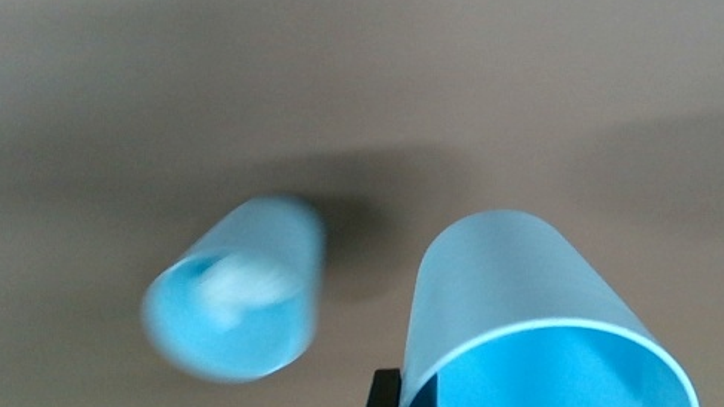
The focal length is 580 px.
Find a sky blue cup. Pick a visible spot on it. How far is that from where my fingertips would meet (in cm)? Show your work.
Where the fingertips would meet: pixel (405, 397), depth ~ 16.4 cm
Sky blue cup: pixel (540, 360), depth ~ 20.8 cm
Forward = object depth - fingertip depth = 20.8 - 16.4 = 4.4 cm
Right of the fingertips ~ 4.6 cm
Down from the fingertips ~ 0.3 cm
Distance = sqrt(forward**2 + right**2 + down**2) = sqrt(4.4**2 + 4.6**2 + 0.3**2) = 6.4 cm
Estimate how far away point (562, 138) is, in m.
0.329
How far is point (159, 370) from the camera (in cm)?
39.8
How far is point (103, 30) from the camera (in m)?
0.302
